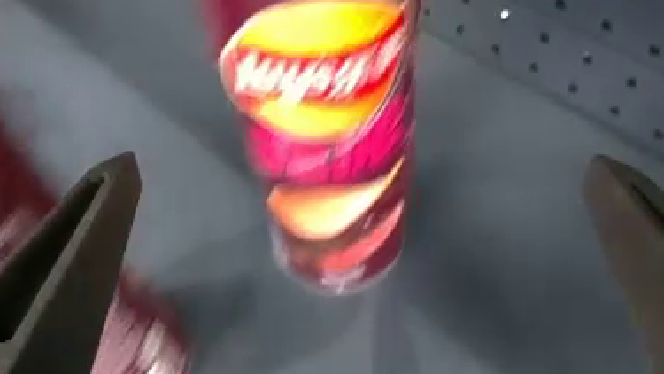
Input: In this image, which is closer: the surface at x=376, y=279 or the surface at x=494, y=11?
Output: surface at x=376, y=279
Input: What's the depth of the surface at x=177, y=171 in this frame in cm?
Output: 31.1
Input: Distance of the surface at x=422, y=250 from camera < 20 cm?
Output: No.
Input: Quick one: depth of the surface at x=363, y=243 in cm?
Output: 22.8
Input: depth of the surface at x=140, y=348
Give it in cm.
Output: 20.9
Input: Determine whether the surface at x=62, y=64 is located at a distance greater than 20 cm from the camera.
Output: Yes.
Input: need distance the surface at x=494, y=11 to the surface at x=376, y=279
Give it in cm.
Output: 16.3
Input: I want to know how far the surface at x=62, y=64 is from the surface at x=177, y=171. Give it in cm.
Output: 11.5
